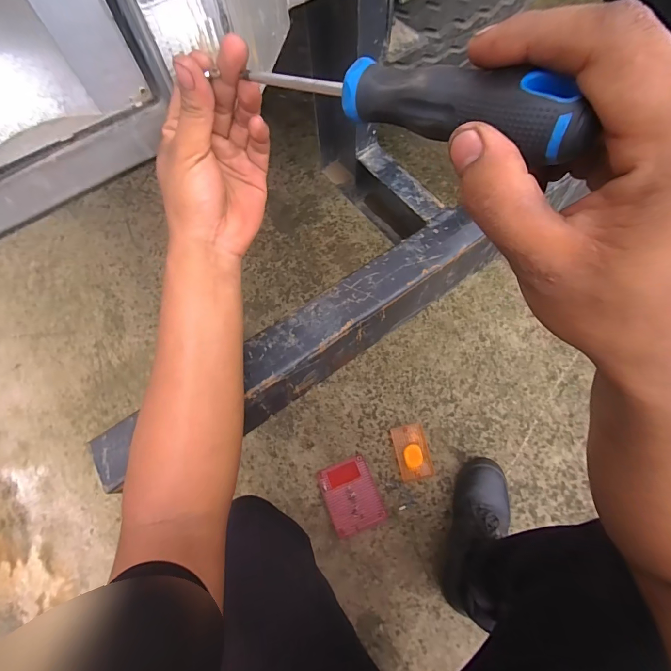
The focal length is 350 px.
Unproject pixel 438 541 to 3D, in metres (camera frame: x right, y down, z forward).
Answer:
(0.221, 0.444, 0.751)

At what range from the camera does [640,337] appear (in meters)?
0.135

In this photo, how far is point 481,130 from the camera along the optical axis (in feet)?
0.416

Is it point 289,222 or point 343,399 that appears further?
point 289,222

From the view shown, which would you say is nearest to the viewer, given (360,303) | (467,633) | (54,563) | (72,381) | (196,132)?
(196,132)

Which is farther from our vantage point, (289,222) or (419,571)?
(289,222)

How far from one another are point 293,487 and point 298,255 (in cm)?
63.5

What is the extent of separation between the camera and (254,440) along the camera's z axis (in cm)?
84.7

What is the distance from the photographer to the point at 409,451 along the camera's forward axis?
81.9 centimetres

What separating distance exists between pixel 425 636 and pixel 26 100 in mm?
971

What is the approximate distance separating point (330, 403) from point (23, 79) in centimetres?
74.9

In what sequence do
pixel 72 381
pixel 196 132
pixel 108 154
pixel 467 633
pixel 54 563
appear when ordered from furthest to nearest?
pixel 72 381
pixel 54 563
pixel 467 633
pixel 108 154
pixel 196 132

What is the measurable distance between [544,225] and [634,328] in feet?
0.177

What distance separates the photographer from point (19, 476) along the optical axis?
82.4 cm

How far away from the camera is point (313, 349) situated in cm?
39.0

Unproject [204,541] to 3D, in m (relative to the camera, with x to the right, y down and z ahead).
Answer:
(-0.108, 0.169, 0.287)

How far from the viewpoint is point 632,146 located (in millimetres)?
108

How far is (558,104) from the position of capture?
0.117 meters

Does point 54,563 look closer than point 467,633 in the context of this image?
No

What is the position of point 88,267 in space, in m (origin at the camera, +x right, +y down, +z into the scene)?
(-0.733, -0.201, 1.035)

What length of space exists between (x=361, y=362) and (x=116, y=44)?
2.474 feet

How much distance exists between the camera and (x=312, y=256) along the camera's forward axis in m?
1.037

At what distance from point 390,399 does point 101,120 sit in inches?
29.83
